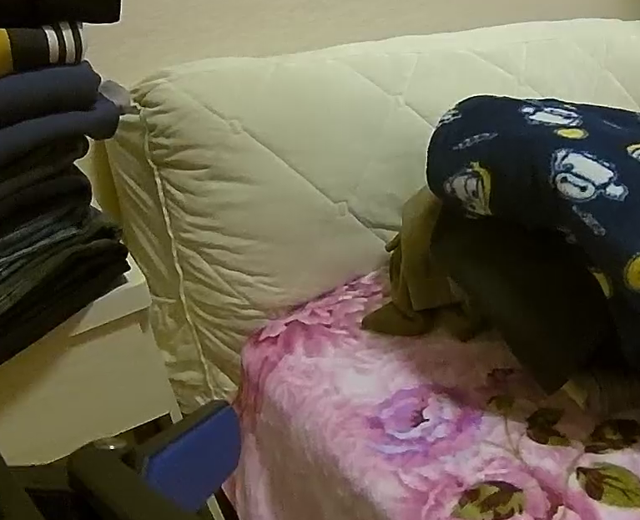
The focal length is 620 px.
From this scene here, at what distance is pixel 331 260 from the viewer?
0.80m

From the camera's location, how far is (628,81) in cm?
100.3

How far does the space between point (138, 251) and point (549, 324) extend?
0.57 metres

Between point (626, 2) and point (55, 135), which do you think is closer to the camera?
point (55, 135)

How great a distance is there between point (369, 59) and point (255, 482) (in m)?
0.56

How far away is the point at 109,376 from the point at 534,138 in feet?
1.48

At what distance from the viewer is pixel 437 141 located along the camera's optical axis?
56.2cm

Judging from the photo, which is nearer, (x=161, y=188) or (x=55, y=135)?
(x=55, y=135)

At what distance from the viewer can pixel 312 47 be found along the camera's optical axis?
36.51 inches

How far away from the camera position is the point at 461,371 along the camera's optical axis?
610 millimetres

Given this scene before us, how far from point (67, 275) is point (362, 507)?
1.061 feet

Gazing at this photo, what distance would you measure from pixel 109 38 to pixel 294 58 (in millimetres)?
261

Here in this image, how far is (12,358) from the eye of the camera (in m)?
0.52

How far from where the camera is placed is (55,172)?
19.87 inches

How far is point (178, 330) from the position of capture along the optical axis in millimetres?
841

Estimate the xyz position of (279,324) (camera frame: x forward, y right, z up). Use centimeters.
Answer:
(76.1, -5.0, -7.8)

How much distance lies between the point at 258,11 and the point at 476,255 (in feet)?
1.79

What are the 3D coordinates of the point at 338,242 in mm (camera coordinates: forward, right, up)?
(798, 23, 22)

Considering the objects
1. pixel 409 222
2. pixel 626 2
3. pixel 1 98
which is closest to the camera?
pixel 1 98

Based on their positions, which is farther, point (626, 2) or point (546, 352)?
point (626, 2)

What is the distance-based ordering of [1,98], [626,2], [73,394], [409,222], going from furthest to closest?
[626,2] → [409,222] → [73,394] → [1,98]

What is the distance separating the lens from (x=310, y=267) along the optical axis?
2.594ft

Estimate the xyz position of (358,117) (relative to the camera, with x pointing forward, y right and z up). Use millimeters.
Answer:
(791, 46, 183)
